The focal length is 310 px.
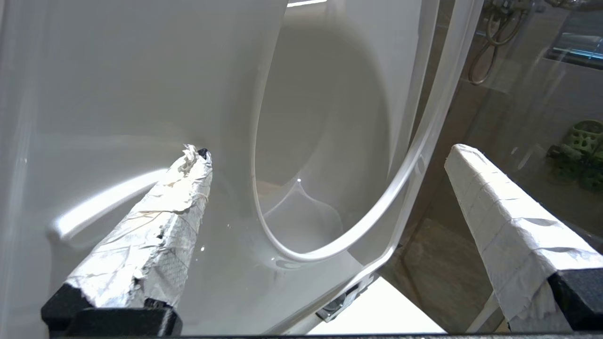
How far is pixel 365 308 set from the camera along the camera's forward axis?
0.407m

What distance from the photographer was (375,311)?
40.4 cm

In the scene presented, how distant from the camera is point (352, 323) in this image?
1.224 feet

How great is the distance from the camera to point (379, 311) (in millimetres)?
405
